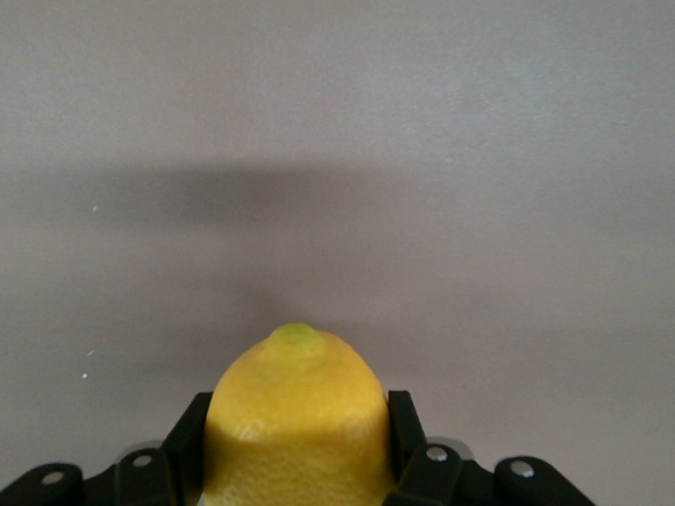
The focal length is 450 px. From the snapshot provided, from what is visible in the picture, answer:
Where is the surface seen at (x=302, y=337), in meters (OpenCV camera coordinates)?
(-0.012, 0.028, 0.147)

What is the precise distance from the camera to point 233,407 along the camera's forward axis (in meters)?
0.128

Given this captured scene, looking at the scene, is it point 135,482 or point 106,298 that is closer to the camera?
point 135,482

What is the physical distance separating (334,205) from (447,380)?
0.114 metres

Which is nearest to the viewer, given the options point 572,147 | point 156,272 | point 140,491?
point 140,491

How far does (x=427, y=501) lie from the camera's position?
0.293ft

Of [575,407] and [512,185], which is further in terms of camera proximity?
[575,407]

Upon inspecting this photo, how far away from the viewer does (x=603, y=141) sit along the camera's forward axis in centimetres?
21.3

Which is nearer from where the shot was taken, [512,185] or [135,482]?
[135,482]

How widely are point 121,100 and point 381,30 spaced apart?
0.431 feet

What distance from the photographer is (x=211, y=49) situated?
0.213 meters

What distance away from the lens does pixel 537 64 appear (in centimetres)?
20.7

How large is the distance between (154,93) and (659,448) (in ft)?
1.073

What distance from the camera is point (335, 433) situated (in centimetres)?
12.3

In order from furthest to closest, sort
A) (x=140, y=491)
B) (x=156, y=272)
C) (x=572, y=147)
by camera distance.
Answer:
(x=156, y=272), (x=572, y=147), (x=140, y=491)

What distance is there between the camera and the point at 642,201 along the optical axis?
0.219 metres

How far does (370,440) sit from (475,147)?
5.85 inches

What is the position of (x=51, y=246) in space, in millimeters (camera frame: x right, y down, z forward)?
(-155, -4, 241)

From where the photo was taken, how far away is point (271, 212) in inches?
9.05

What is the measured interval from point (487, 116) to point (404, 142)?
41mm

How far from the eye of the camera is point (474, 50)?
207 millimetres

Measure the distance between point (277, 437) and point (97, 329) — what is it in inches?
6.98

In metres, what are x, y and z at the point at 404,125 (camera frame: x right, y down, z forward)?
(0.032, -0.062, 0.216)
